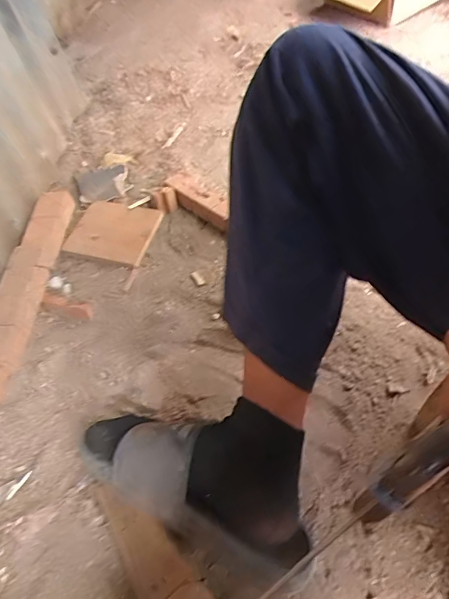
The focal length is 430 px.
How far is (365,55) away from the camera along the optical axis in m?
0.361

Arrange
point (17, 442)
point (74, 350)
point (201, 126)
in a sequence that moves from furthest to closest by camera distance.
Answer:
1. point (201, 126)
2. point (74, 350)
3. point (17, 442)

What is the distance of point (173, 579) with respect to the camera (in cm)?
41.9

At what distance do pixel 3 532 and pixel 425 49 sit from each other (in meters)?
1.238

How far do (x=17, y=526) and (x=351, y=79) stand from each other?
1.867 feet

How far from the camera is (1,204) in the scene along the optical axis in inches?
27.90

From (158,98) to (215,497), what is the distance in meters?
0.887

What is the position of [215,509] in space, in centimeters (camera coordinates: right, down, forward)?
(-0.9, 20.1, 41.5)

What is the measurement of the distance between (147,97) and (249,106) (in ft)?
2.192

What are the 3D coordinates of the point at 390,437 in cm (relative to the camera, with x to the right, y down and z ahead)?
(19.2, 15.9, 49.9)

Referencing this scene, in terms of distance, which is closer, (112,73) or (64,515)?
(64,515)

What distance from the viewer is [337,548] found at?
17.37 inches

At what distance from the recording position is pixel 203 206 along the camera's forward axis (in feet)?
2.469

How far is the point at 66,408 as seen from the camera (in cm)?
57.0

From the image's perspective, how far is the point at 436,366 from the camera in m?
0.546

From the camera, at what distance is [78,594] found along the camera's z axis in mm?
448

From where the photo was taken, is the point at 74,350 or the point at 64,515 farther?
the point at 74,350

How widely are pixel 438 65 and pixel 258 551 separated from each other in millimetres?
1058

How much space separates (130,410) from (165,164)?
50.0 cm

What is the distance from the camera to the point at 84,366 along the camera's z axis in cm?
60.5

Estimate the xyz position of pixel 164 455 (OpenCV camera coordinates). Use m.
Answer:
(-0.059, 0.154, 0.428)

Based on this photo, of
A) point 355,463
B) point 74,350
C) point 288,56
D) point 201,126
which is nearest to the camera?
point 288,56

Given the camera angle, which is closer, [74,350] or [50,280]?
[74,350]
